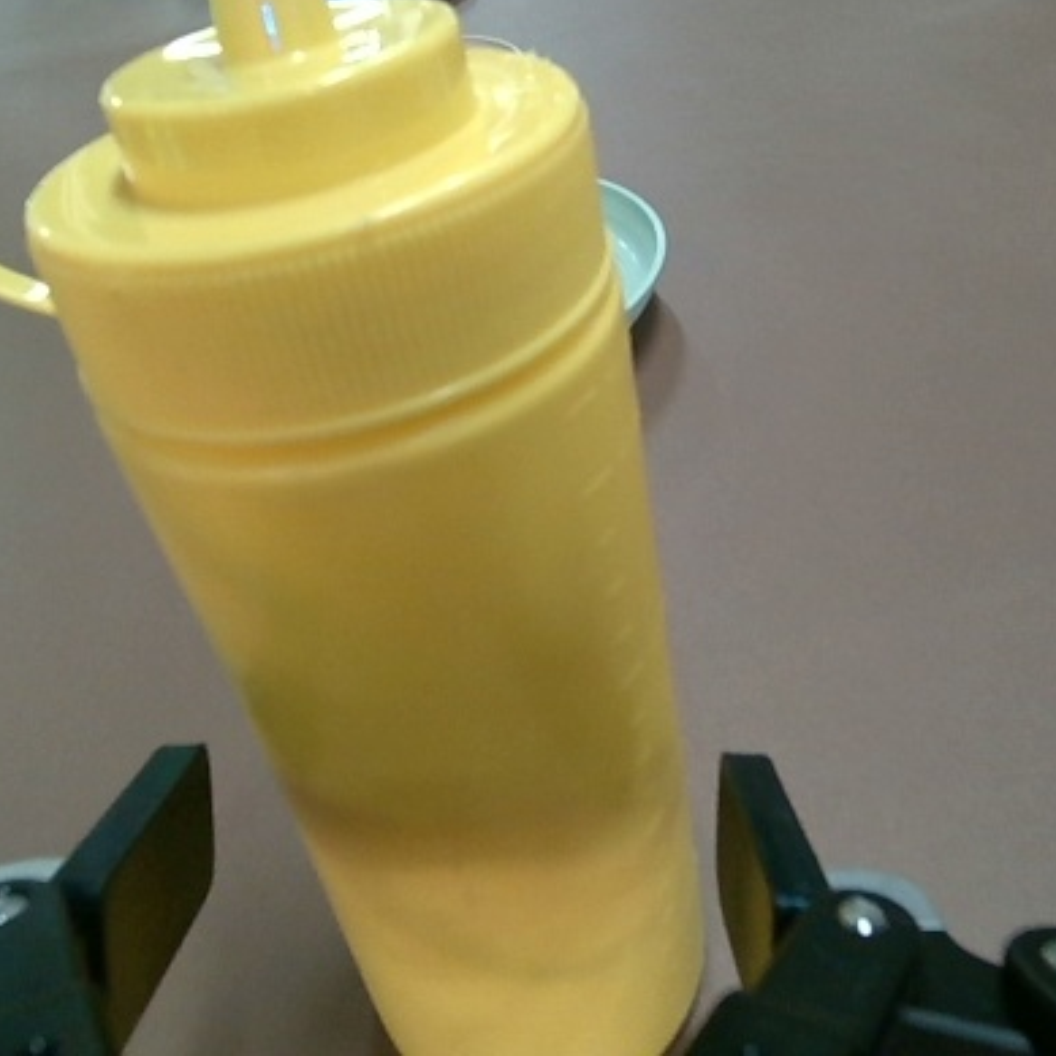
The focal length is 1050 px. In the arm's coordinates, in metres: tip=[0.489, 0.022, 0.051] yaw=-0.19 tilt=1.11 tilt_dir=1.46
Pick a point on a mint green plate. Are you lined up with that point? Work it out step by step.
Mint green plate: at (639, 240)
Going straight down, the gripper lands at: (472, 791)
Error right in the picture ≈ 0.047 m
Error up in the picture ≈ 0.279 m
Picture right, in the arm's axes = (cos(yaw), sin(yaw)) = (cos(-0.19), sin(-0.19)) = (0.982, -0.189)
Picture up, in the arm's axes = (-sin(yaw), cos(yaw)) = (0.189, 0.982)
Move = error right · picture right + error up · picture up = 0.047 · (0.982, -0.189) + 0.279 · (0.189, 0.982) = (0.099, 0.265) m
Goal = tip + move = (0.489, 0.022) + (0.099, 0.265) = (0.588, 0.287) m
Distance to move = √(0.099² + 0.265²) = 0.283 m
Lined up (within 0.02 m)? 0.283 ≥ 0.02, so no
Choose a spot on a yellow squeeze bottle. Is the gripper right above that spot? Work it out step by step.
Yellow squeeze bottle: at (327, 261)
Going straight down, the gripper lands at: (472, 791)
Error right in the picture ≈ 0.008 m, ignoring height (the point only appears left of the landing spot because of the viewpoint)
Error up in the picture ≈ -0.022 m, ignoring height (the point only appears above the landing spot because of the viewpoint)
Picture right, in the arm's axes = (cos(yaw), sin(yaw)) = (cos(-0.19), sin(-0.19)) = (0.982, -0.189)
Picture up, in the arm's axes = (-sin(yaw), cos(yaw)) = (0.189, 0.982)
Move = error right · picture right + error up · picture up = 0.008 · (0.982, -0.189) + (-0.022) · (0.189, 0.982) = (0.004, -0.023) m
Goal = tip + move = (0.489, 0.022) + (0.004, -0.023) = (0.493, -0.001) m
Distance to move = √(0.004² + (-0.023)²) = 0.023 m
Lined up (within 0.02 m)? 0.023 ≥ 0.02, so no
